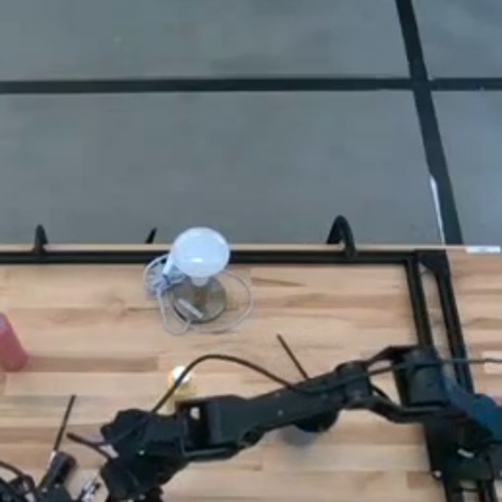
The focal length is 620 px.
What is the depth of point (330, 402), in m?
0.712
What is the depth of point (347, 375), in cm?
70.6
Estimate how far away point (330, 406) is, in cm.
72.1
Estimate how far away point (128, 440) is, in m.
0.785
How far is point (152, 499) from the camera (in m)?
0.884
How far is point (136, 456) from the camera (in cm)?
85.5
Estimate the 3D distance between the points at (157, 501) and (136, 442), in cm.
14.4
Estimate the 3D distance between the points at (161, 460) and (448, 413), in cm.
38.2
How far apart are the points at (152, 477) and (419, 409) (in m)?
0.361
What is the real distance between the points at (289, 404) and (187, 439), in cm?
14.3
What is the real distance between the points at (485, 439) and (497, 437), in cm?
1.6
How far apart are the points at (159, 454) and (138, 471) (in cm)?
5.8
